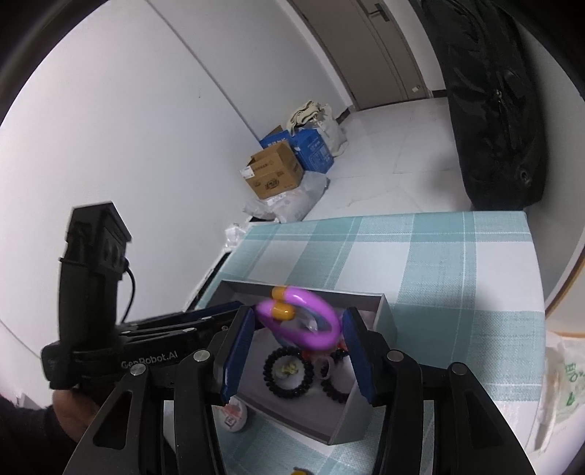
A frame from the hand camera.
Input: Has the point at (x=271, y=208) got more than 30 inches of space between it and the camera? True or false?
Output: True.
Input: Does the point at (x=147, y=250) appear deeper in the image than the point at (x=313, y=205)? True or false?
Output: False.
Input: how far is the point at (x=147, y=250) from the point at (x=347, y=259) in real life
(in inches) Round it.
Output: 39 inches.
